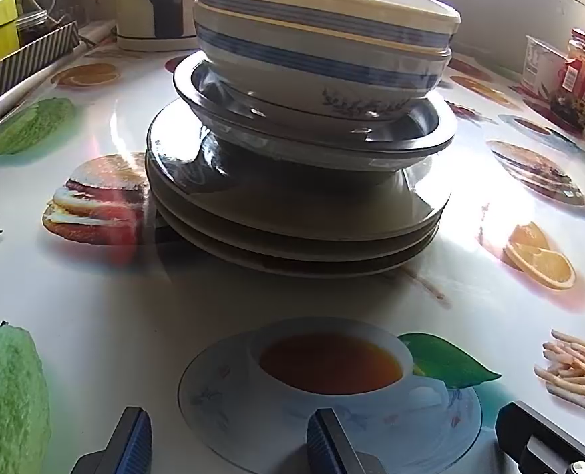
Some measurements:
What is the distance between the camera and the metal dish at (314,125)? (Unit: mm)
153
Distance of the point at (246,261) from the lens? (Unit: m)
0.155
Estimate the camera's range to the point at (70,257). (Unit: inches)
6.5
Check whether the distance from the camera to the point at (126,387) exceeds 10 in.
no
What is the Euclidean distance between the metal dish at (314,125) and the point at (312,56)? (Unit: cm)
3.2
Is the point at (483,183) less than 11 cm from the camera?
no
